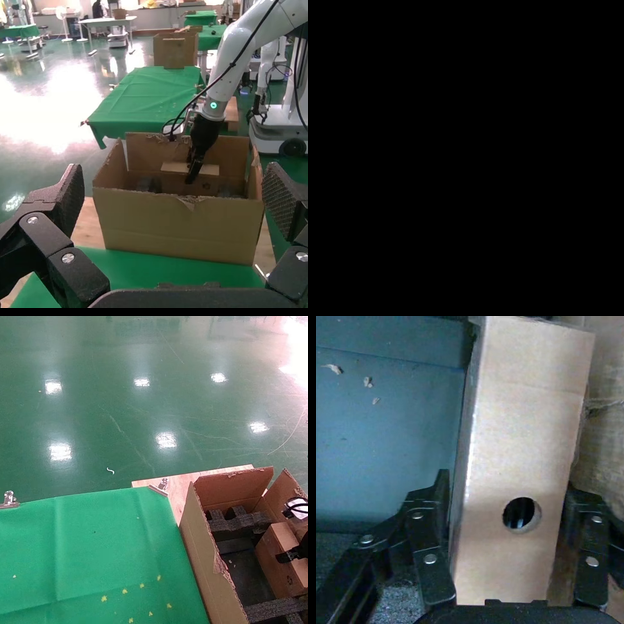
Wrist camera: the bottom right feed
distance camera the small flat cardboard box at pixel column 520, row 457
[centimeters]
Maybe 12.2 centimeters.
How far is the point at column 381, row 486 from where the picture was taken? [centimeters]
29.5 centimeters or so.
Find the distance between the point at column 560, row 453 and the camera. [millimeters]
122 millimeters.
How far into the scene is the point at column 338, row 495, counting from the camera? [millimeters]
Estimated at 291 millimeters.
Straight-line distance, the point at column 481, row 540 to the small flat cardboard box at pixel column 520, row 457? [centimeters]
It comes to 4.2 centimeters.
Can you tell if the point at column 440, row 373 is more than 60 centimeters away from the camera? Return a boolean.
False
